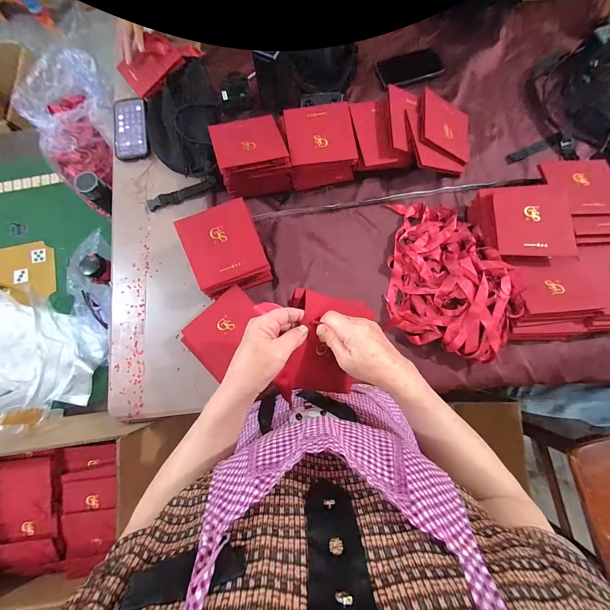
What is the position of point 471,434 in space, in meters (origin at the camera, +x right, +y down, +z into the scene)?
(0.203, 0.157, 0.323)

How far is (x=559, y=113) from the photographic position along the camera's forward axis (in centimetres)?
63.6

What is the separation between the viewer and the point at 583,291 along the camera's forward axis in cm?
52.4

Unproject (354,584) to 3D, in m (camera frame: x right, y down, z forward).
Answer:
(0.030, 0.170, 0.161)

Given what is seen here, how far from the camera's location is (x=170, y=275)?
58.7cm

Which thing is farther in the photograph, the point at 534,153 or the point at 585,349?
the point at 534,153

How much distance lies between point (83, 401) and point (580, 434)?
1.779 metres

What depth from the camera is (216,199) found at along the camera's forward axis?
613mm

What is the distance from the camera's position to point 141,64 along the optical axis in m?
0.628

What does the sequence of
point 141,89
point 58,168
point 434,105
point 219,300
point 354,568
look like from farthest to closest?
point 58,168 > point 141,89 > point 434,105 > point 219,300 > point 354,568

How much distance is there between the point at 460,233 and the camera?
21.63 inches

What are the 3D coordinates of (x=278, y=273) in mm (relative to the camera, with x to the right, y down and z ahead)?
(-57, -68, 573)

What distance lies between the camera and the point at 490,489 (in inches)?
11.75

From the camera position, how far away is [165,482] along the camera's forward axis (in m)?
0.297

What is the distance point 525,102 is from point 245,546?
39.91 inches

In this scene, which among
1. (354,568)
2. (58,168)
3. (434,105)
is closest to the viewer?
(354,568)

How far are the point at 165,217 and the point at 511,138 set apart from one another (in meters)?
0.844

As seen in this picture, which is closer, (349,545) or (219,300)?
(349,545)

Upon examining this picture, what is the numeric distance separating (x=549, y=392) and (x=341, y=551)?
1.000 meters

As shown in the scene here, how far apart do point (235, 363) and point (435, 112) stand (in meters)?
0.684

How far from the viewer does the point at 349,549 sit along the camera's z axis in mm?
181

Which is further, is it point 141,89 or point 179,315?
point 141,89

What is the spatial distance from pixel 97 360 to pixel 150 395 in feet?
1.175
